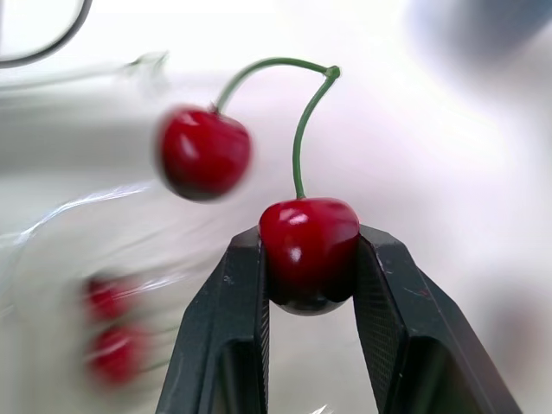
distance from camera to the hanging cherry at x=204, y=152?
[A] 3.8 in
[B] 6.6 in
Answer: A
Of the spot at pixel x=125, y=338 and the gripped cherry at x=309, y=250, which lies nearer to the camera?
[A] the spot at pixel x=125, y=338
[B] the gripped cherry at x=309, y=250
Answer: B
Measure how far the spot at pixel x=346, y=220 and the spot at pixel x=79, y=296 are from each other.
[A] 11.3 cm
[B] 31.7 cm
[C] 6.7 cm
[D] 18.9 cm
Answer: D
